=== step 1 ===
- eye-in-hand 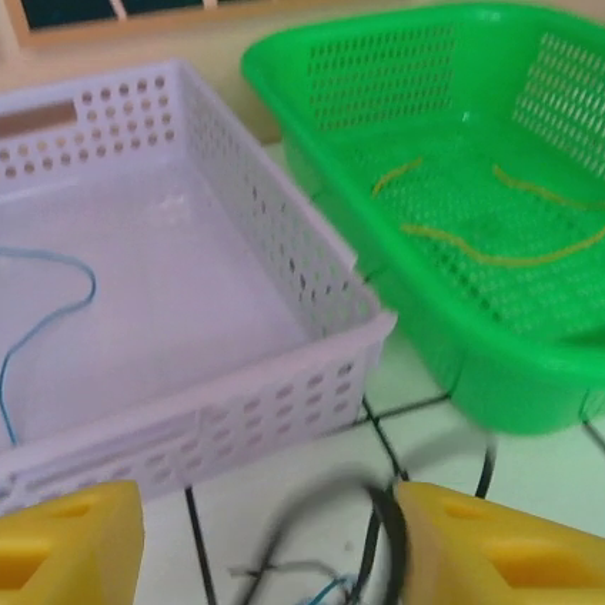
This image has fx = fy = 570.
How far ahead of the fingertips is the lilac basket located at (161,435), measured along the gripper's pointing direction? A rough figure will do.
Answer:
Around 11 cm.
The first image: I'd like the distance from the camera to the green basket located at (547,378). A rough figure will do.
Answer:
Around 19 cm.
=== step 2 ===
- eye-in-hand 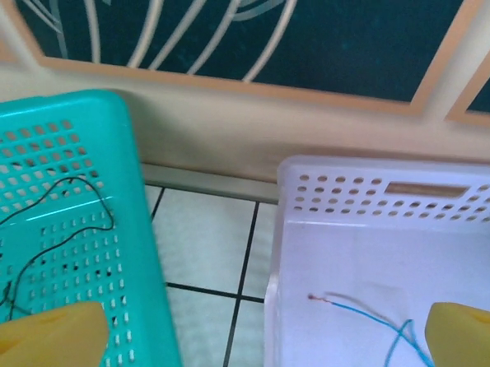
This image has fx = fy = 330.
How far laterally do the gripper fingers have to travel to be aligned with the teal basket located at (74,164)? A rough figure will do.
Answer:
Left 18 cm.
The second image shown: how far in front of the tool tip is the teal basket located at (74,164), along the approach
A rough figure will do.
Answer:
Around 21 cm.
